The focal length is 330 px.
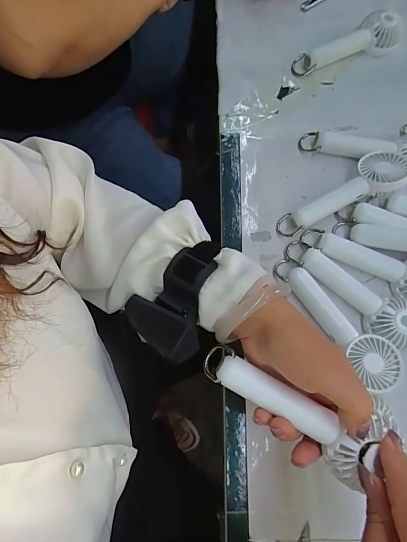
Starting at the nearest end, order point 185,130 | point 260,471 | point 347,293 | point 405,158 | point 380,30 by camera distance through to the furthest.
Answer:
point 260,471 → point 347,293 → point 405,158 → point 380,30 → point 185,130

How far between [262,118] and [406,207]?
0.697 ft

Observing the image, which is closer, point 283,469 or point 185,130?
point 283,469

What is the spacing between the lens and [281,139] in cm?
43.8

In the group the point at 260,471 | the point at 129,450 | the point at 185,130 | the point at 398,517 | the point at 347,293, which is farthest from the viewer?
the point at 185,130

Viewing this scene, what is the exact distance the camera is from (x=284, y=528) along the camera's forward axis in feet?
0.999

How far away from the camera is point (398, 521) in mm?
185

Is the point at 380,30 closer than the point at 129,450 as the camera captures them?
No

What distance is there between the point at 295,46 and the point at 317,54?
3.6cm

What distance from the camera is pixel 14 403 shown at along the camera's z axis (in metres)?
0.168

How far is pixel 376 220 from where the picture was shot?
1.262 feet

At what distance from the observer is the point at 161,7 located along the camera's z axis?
0.432 m

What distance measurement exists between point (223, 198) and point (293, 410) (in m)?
0.263

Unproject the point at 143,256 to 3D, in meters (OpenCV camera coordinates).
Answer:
(-0.050, -0.011, 0.273)

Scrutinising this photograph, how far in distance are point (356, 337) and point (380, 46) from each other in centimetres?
41.7

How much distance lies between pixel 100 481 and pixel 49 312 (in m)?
0.127

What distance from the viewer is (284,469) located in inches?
12.67

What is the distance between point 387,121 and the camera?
0.464 meters

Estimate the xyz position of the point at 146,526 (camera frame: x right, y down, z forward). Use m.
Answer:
(-0.096, 0.434, 0.536)

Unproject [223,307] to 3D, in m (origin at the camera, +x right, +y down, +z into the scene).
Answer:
(0.015, 0.029, 0.251)

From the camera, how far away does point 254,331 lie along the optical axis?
0.249 m

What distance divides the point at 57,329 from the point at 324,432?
7.81 inches

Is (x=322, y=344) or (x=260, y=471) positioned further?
(x=260, y=471)
